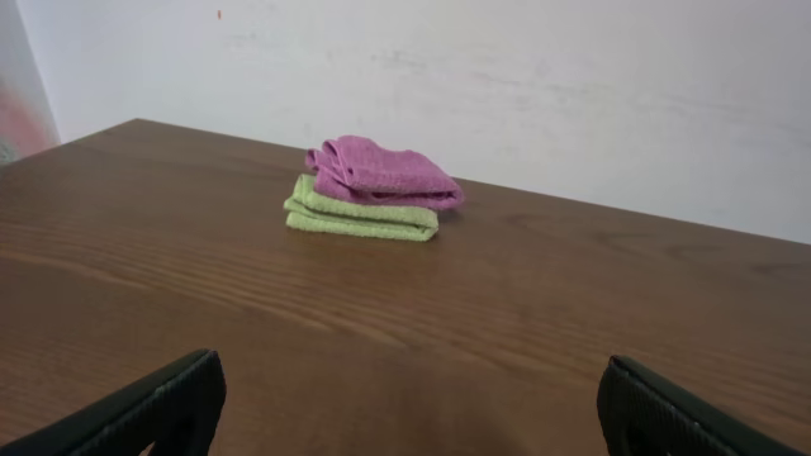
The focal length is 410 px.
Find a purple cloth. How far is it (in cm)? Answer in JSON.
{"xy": [370, 175], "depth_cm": 41.6}
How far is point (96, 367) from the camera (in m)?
0.275
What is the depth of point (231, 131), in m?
0.702
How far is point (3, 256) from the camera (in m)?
0.356
